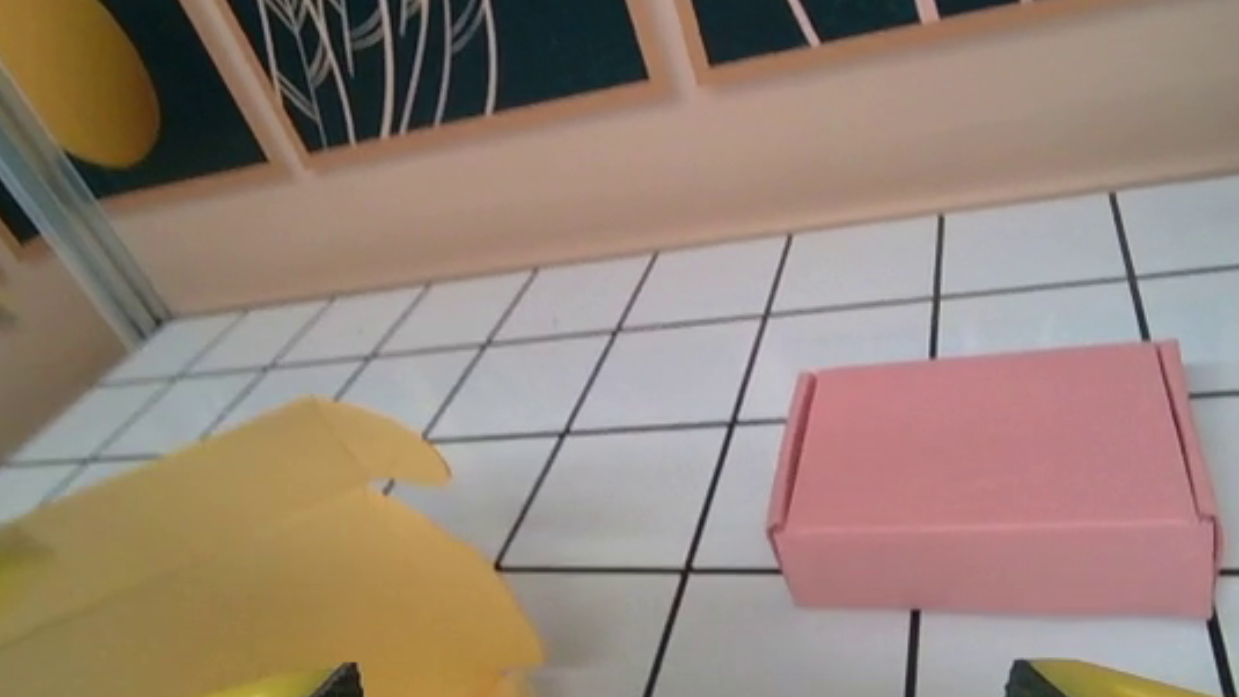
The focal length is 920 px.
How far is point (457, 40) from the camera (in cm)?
64.9
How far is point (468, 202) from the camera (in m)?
0.73
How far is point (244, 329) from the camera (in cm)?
78.4
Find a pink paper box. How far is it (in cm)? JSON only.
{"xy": [1003, 482], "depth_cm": 33.3}
